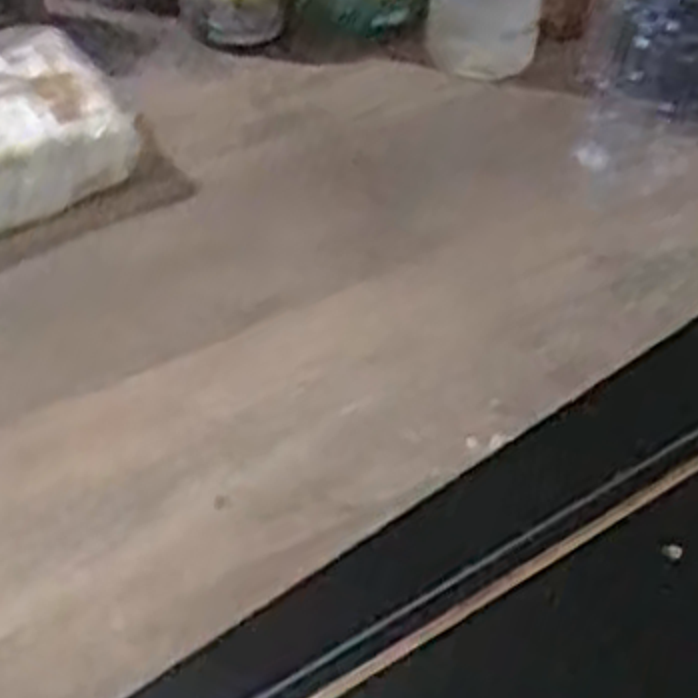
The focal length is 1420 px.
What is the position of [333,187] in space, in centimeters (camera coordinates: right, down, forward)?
(-0.9, -9.0, 78.9)

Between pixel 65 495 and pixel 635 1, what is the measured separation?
448 millimetres

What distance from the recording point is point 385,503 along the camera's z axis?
619 millimetres

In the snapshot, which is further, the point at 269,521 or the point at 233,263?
the point at 233,263

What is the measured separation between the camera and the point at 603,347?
27.82 inches

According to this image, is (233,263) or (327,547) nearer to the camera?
(327,547)

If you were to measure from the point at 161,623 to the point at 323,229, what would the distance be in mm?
263

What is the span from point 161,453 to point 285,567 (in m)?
0.083

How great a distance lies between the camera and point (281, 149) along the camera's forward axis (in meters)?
0.805

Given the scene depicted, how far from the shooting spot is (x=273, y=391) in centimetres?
66.7

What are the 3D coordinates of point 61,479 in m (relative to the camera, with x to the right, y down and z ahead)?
(-0.126, 0.057, 0.619)

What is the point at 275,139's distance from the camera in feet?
2.648

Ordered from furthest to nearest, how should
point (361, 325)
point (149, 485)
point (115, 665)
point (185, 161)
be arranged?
point (185, 161)
point (361, 325)
point (149, 485)
point (115, 665)

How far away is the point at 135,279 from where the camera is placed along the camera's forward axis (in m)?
0.721

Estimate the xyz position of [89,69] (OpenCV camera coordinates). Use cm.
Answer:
(-13.5, -14.6, 73.6)

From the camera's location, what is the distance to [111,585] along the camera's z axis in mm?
585

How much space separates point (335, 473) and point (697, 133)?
371mm

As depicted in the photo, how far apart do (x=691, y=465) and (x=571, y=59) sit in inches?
15.08

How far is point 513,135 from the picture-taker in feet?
2.736

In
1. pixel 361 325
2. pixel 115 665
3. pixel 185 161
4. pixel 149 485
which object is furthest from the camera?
pixel 185 161

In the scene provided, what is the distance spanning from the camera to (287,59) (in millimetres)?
848

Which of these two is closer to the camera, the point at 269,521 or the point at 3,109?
the point at 269,521

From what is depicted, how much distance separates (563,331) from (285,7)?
266 millimetres
